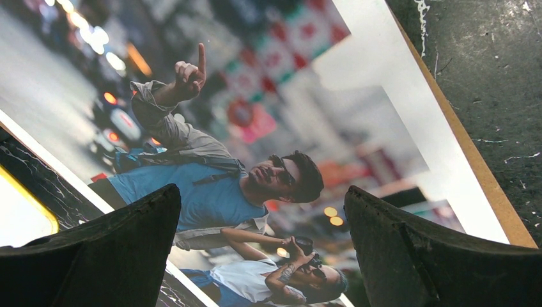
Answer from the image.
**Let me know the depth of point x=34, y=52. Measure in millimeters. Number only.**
190

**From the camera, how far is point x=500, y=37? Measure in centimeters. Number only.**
10.9

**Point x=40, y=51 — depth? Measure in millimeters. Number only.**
187

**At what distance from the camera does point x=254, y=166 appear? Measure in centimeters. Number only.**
18.5

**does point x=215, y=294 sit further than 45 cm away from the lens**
Nope

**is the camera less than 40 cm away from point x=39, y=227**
Yep

